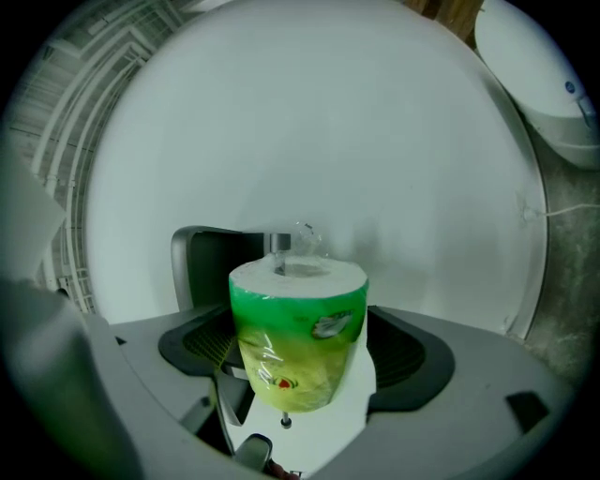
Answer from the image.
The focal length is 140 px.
How far away from the viewer does the dark grey holder shelf at (202,267) sit? (Unit: inches)
Answer: 4.2 in
How far away from the viewer does pixel (189,285) sit? (Unit: inches)
Answer: 3.5 in
Depth-wise, which is further back, pixel (242,204) or pixel (303,314)?
Answer: Pixel (242,204)
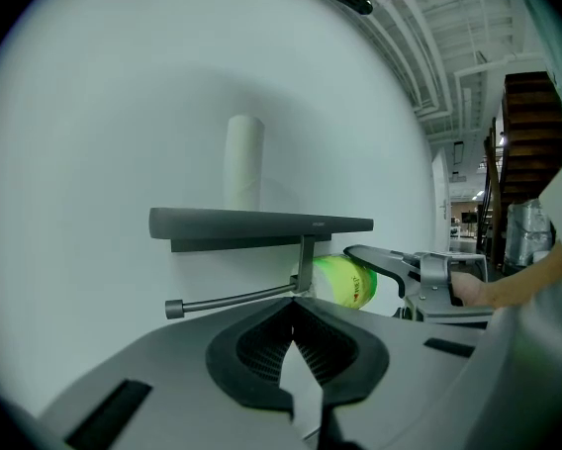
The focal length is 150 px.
How far away from the viewer does the vertical metal bracket at (304,259) sit? (Unit: inches)
Answer: 6.4 in
How far away from the viewer does pixel (263,173) sit? (Unit: inches)
Answer: 8.5 in
Depth-wise, which is further back, the dark grey holder shelf at (259,225) or pixel (258,151)?
Answer: Pixel (258,151)
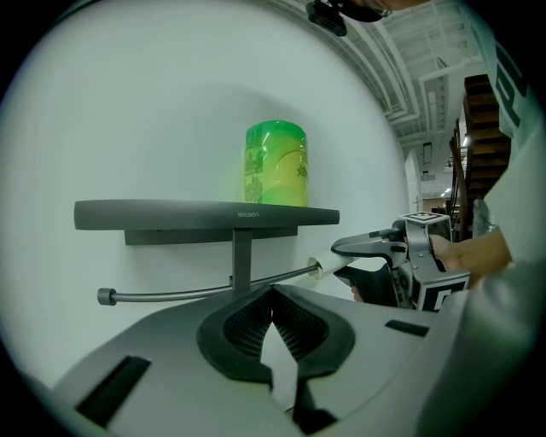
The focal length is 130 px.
How far away from the viewer does the dark grey holder shelf at (205,213) sit? (Unit: inches)
Answer: 3.3 in
How far away from the viewer does pixel (241,163) sit? (Unit: inches)
Answer: 7.5 in
Depth-wise, which is further back, pixel (335,202) or pixel (288,125)?
Answer: Pixel (335,202)
